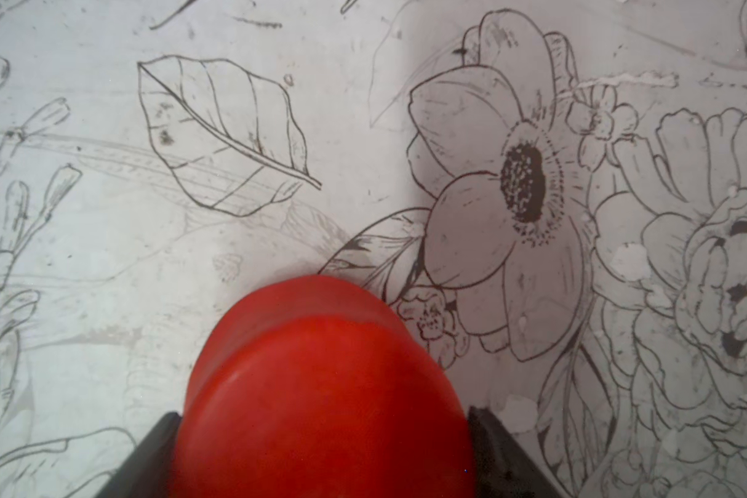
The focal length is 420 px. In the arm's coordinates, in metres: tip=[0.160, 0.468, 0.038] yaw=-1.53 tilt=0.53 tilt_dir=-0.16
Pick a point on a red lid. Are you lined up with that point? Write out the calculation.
Red lid: at (319, 433)
Spot straight below the gripper: (327, 438)
Offset right in the picture ≈ -0.003 m
Offset up in the picture ≈ 0.008 m
Picture right, in the arm's axes = (cos(yaw), sin(yaw)) = (cos(-1.53), sin(-1.53)) = (0.041, -0.999)
Picture up, in the arm's axes = (-sin(yaw), cos(yaw)) = (0.999, 0.041)
Move = offset right × picture right + offset up × picture up = -0.003 × (0.041, -0.999) + 0.008 × (0.999, 0.041) = (0.008, 0.003) m
Goal = tip + move = (0.160, 0.468) + (0.008, 0.003) = (0.168, 0.471) m
Distance to move = √(0.008² + 0.003²) = 0.009 m
Lined up (within 0.02 m)? 0.009 < 0.02, so yes
